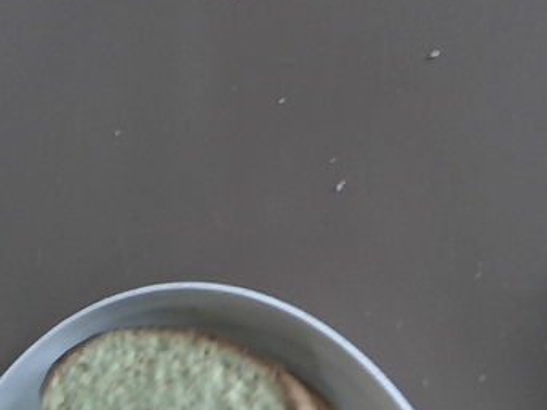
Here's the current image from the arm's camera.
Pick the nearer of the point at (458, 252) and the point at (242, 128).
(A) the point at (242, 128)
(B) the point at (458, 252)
B
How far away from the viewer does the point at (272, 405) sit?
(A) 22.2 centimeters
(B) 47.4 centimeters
A
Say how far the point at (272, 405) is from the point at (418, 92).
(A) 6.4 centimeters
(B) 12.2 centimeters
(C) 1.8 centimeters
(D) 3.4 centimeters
B
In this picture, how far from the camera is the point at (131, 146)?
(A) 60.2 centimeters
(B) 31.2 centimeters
B
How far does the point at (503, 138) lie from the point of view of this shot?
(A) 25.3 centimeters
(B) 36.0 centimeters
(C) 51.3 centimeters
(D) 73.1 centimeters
A
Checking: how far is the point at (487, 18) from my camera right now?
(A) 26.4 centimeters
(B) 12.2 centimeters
A
